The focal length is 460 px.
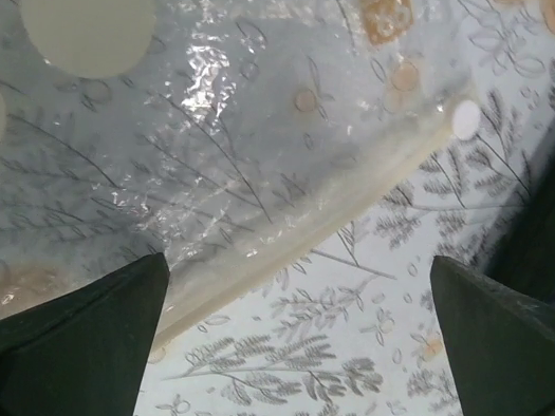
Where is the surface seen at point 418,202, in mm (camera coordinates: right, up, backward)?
(61, 3, -193)

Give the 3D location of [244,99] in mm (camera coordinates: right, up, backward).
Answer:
(-10, 35, -146)

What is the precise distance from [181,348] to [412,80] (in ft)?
0.436

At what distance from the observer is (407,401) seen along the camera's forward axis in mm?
241

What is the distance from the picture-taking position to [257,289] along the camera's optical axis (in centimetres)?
17.5

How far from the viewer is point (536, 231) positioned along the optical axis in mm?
208

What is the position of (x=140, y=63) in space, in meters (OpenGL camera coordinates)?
(-0.039, 0.041, -0.130)

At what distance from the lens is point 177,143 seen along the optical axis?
143 millimetres

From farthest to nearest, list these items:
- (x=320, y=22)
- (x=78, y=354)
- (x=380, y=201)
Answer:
(x=380, y=201) > (x=320, y=22) > (x=78, y=354)

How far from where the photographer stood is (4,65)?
0.118 metres

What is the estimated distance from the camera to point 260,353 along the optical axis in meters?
0.187

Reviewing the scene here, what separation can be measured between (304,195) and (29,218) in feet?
0.291

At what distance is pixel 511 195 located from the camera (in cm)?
21.6

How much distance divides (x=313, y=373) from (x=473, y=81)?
0.143 metres

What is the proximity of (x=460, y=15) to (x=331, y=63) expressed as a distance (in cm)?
5.8

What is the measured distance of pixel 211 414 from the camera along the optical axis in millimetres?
187

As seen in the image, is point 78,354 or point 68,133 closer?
point 78,354

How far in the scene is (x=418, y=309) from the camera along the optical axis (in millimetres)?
218

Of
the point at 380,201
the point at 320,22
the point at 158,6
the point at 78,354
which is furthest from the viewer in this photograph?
the point at 380,201

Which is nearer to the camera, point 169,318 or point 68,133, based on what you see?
point 68,133

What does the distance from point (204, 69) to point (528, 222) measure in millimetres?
171

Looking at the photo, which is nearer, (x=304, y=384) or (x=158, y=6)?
(x=158, y=6)

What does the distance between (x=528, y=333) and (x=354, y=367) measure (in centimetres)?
14.0
